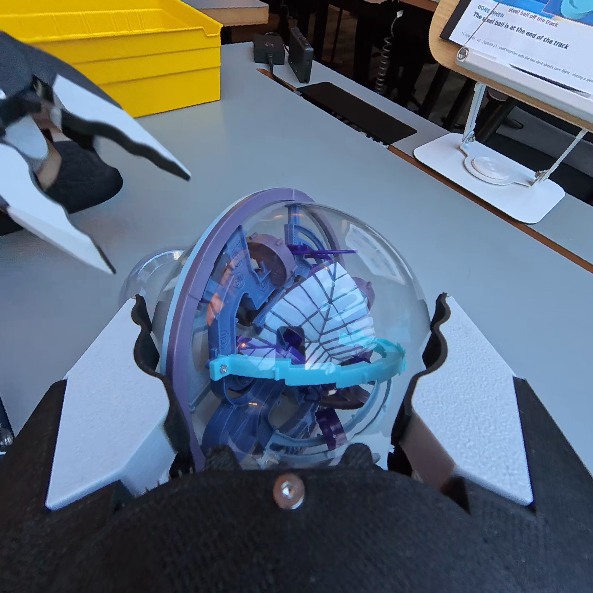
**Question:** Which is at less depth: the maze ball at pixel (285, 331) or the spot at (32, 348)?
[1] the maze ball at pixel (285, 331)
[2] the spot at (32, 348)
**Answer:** 1

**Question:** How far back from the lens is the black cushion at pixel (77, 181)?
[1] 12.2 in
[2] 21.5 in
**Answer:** 1

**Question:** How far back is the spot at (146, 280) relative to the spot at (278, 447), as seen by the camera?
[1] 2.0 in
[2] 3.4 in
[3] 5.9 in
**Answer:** 3

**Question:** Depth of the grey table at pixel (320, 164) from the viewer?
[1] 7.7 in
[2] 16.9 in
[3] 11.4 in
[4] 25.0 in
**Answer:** 2

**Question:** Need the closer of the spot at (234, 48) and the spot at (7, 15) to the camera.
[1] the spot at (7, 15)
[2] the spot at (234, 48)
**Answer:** 1

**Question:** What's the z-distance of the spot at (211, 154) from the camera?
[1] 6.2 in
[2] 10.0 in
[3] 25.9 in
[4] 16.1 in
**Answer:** 4

